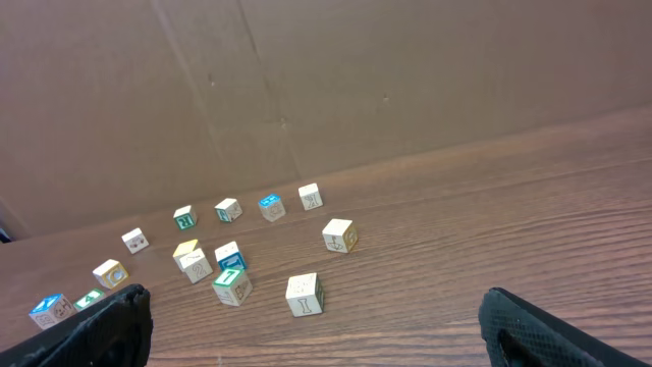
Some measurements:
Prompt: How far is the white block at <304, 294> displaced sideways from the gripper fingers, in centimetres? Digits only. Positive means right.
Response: -2.0

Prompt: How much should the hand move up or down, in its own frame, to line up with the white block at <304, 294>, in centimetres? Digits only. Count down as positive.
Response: 16.5

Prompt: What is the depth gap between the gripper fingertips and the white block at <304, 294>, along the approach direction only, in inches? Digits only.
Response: 7.0

